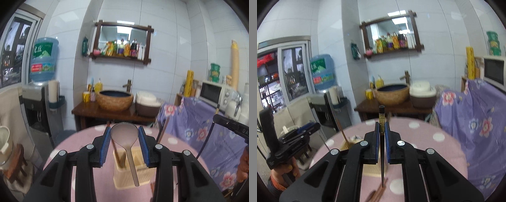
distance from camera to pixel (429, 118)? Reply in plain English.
The scene depth at pixel (429, 118) is 76.4 centimetres.
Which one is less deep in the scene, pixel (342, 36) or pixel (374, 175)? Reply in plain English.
Of pixel (342, 36) and pixel (374, 175), the shallower in depth is pixel (374, 175).
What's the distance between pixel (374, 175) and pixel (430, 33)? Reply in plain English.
The distance from pixel (374, 175) to pixel (430, 33) is 137.1 centimetres.
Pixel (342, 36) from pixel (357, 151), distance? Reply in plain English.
The segment joining pixel (342, 36) and pixel (357, 151) has a length of 110.5 centimetres.
